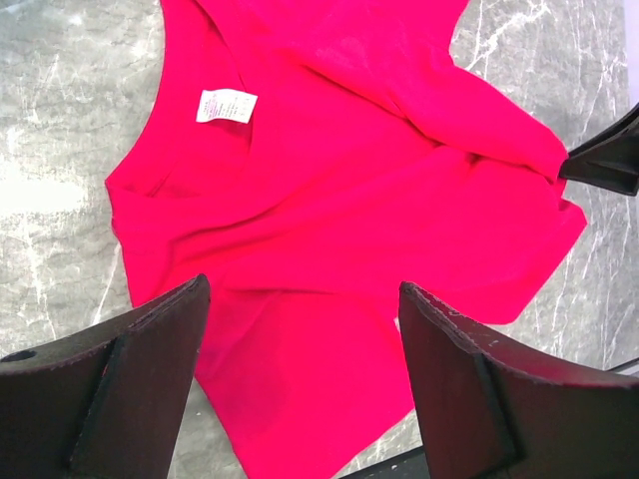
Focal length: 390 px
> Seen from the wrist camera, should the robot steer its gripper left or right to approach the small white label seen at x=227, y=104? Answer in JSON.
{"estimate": "left"}
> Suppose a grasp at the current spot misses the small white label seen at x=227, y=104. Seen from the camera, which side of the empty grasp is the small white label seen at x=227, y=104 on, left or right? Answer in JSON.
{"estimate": "left"}
